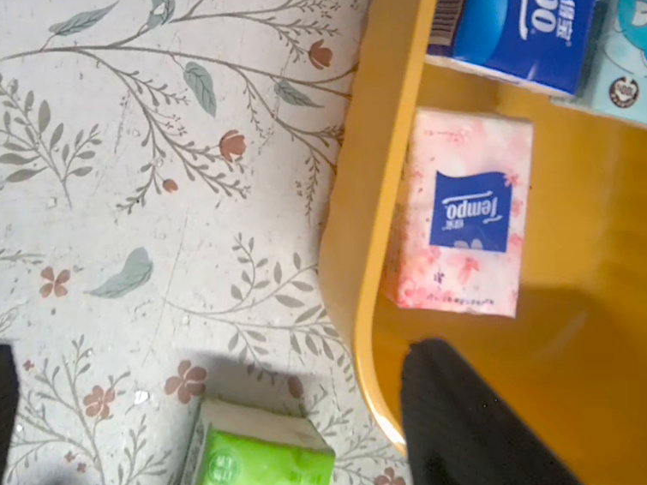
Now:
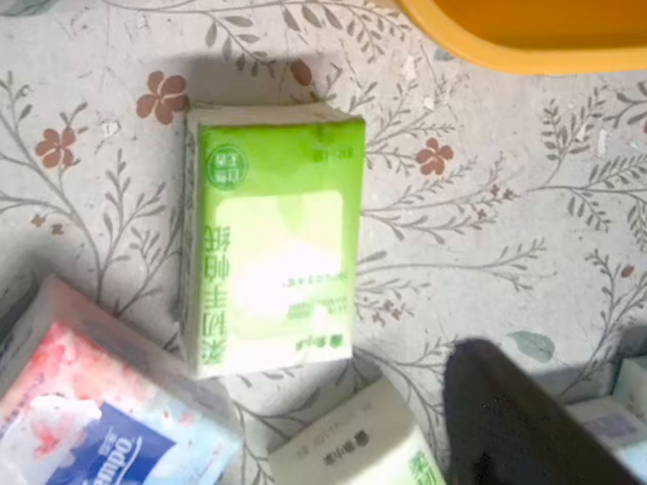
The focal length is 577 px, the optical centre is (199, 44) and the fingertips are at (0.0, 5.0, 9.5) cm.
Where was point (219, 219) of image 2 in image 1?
out of view
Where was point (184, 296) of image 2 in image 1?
out of view
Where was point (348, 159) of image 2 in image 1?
[316, 484]
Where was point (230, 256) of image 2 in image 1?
out of view
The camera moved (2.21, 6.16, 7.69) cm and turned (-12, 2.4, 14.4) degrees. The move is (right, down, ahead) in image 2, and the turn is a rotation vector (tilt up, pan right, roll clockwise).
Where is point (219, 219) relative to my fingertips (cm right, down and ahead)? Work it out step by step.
In image 1: out of view, so can't triangulate
Estimated depth ≈ 16.4 cm
Right of the camera ≈ 0.6 cm
Down from the camera ≈ 4.7 cm
From the fingertips = (right, down, depth) - fingertips = (0.6, 4.7, 16.4) - (0.0, 5.0, 9.5) = (0.6, -0.3, 6.9) cm
Between the fingers? no
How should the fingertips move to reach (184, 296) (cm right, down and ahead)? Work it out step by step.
In image 1: out of view, so can't triangulate
Estimated depth ≈ 18.5 cm
Right of the camera ≈ -0.5 cm
Down from the camera ≈ 7.6 cm
From the fingertips = (right, down, depth) - fingertips = (-0.5, 7.6, 18.5) - (0.0, 5.0, 9.5) = (-0.5, 2.6, 9.0) cm
Between the fingers? no
